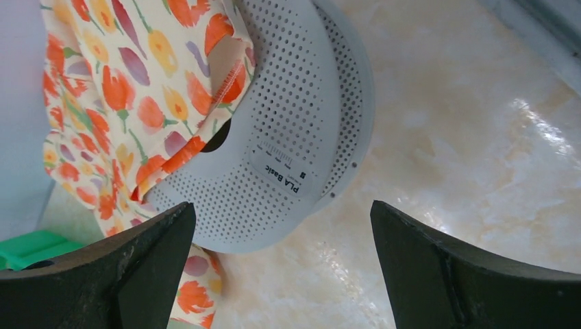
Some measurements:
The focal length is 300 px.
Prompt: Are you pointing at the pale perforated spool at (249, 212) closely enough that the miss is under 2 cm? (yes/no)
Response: No.

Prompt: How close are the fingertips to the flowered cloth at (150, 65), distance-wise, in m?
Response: Around 0.135 m.

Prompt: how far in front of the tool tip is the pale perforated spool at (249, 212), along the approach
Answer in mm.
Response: Around 21 mm.

